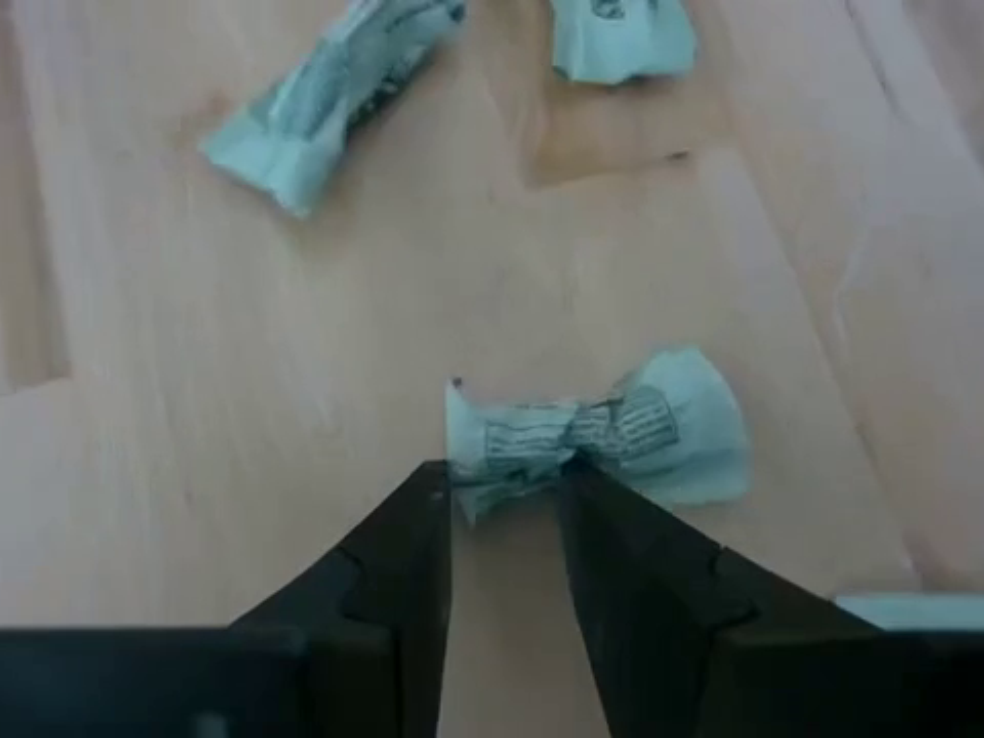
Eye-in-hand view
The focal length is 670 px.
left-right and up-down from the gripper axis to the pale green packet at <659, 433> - Right by 0.023 meters, up by 0.011 meters.
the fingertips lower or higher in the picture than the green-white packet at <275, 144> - Lower.
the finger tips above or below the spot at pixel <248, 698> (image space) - Above.
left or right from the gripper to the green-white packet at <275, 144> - Left.
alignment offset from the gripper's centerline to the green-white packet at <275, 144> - Left by 0.041 meters, up by 0.054 meters.
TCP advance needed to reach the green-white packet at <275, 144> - 0.026 meters.
